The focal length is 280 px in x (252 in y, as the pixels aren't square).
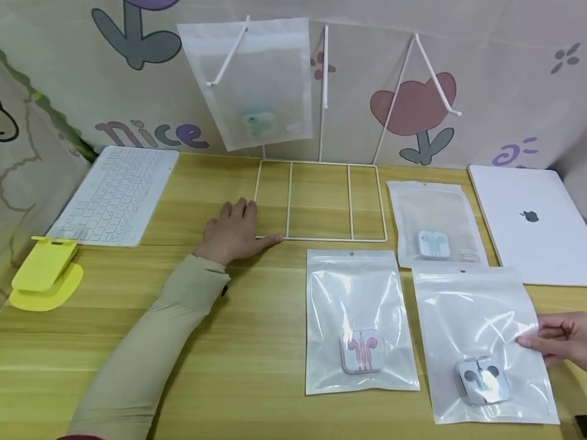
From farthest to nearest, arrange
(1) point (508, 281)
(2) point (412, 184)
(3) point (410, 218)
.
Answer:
(2) point (412, 184)
(3) point (410, 218)
(1) point (508, 281)

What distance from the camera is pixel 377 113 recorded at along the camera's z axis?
0.499m

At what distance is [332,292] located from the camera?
451mm

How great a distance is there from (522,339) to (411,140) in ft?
1.387

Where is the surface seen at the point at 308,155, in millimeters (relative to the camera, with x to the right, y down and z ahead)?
(34, -153, 606)

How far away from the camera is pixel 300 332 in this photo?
1.441 feet

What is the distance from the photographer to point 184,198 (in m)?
0.567

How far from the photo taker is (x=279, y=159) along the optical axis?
0.616 meters

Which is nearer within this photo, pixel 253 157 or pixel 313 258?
pixel 313 258

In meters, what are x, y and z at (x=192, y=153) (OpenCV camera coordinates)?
(-0.206, -0.155, 0.618)

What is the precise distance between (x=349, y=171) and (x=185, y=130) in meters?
0.338

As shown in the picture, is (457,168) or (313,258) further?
(457,168)

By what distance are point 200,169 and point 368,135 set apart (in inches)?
13.70

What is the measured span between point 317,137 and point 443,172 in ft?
0.989

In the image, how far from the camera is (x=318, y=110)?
50.6cm

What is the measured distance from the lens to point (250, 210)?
51.1cm

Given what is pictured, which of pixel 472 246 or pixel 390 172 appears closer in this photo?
pixel 472 246

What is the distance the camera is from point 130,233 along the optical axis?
0.526 m

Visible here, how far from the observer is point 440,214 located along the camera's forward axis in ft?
1.752

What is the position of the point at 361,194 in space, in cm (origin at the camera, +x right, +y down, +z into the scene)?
(14.1, -5.8, 57.4)

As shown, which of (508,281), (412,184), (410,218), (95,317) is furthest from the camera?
(412,184)

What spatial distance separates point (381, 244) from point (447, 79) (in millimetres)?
328

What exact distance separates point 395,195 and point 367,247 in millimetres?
141
